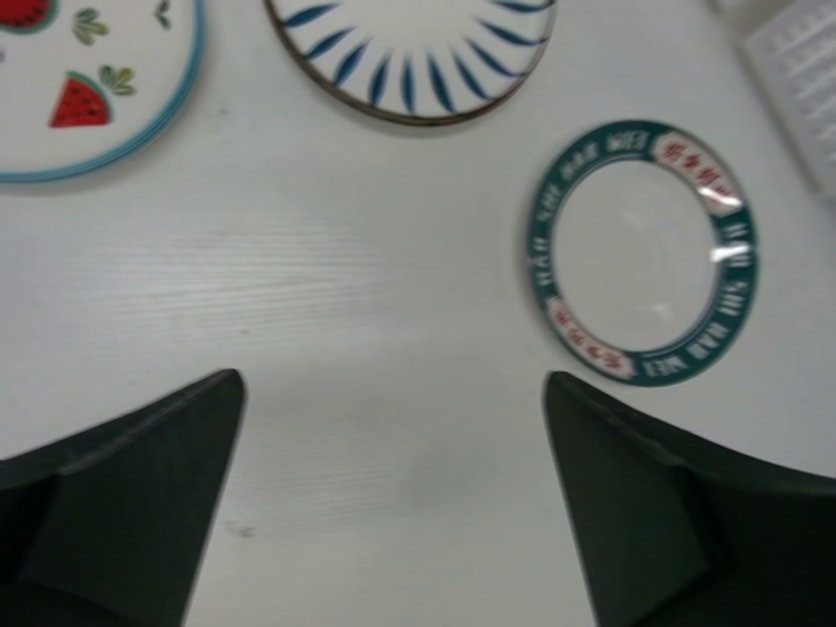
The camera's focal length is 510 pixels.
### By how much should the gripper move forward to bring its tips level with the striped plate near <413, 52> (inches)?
10.8 inches.

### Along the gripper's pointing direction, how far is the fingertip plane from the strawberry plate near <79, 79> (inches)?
8.4 inches.

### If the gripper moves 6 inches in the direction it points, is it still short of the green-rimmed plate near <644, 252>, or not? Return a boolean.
True

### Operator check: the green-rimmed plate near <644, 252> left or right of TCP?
Right.

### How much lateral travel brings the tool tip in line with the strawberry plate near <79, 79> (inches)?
Left by 7.5 inches.

